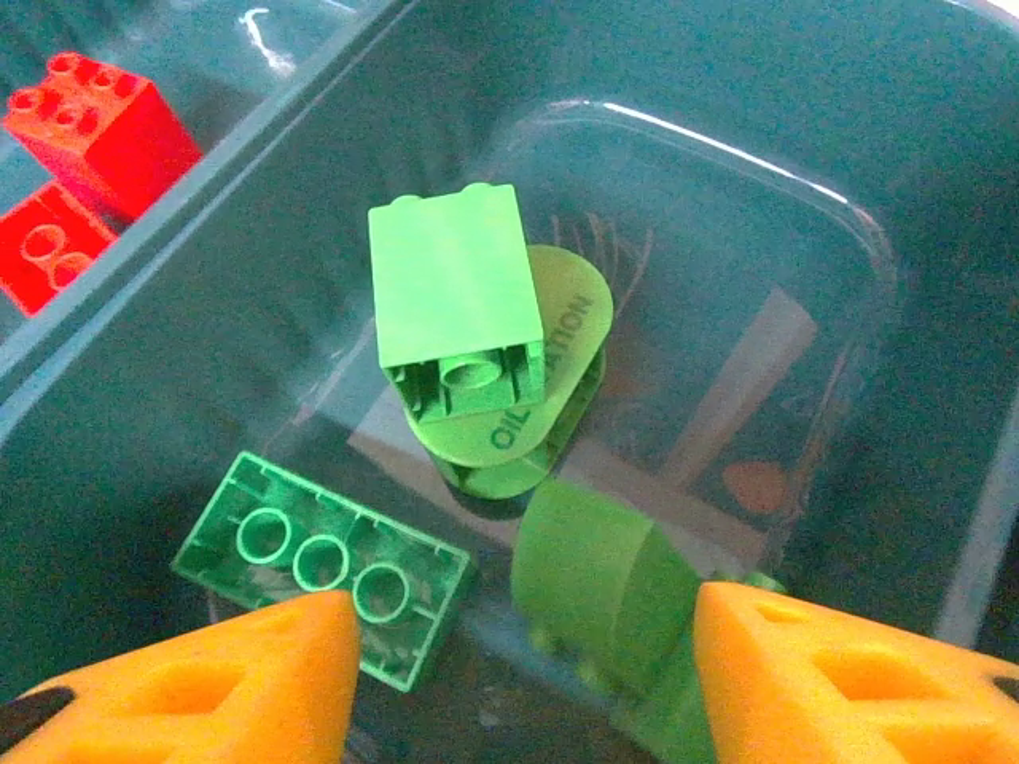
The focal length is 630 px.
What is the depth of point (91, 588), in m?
0.135
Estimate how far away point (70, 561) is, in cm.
13.1
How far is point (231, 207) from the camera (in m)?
0.138
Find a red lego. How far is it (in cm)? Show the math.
Position in the image: (97, 123)
Edges: (57, 175), (151, 82)
Size in the image = sqrt((151 - 57)**2 + (175 - 82)**2) = 132 px
Actual size ~ 4.0 cm
Distance from the camera = focal length * actual size / size in the image = 630 * 4.0 / 132 = 19.1 cm
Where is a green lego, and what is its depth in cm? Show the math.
Position in the image: (274, 537)
Edges: (209, 503), (447, 629)
Size in the image = sqrt((447 - 209)**2 + (629 - 503)**2) = 269 px
Actual size ~ 6.5 cm
Distance from the camera = focal length * actual size / size in the image = 630 * 6.5 / 269 = 15.2 cm
